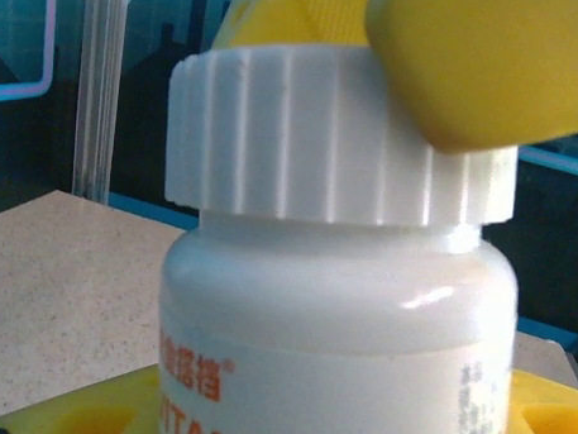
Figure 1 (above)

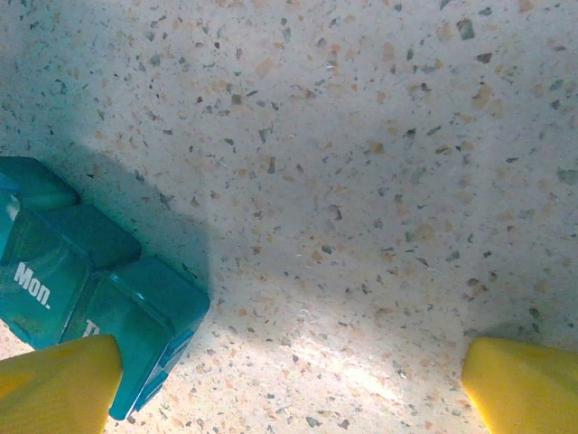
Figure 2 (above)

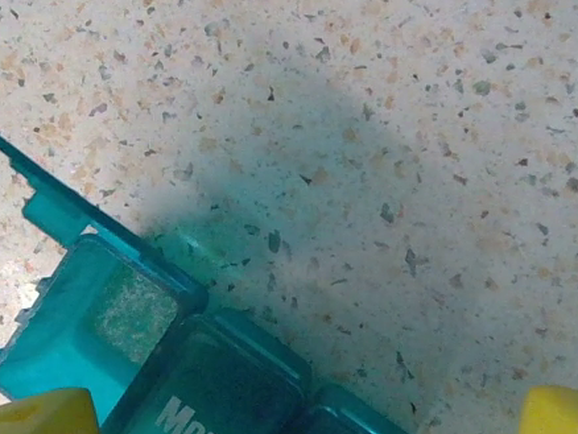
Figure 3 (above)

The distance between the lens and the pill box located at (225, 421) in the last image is 97 millimetres.
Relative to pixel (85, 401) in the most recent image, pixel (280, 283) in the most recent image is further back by 29 millimetres.
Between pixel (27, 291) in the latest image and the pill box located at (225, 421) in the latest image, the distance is 65 millimetres.
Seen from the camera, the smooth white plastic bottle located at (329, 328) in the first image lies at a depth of 44 millimetres.
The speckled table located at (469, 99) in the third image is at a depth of 115 millimetres.
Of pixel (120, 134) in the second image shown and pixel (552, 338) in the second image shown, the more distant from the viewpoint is pixel (120, 134) in the second image shown.
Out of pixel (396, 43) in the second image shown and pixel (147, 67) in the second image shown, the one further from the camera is pixel (147, 67) in the second image shown.
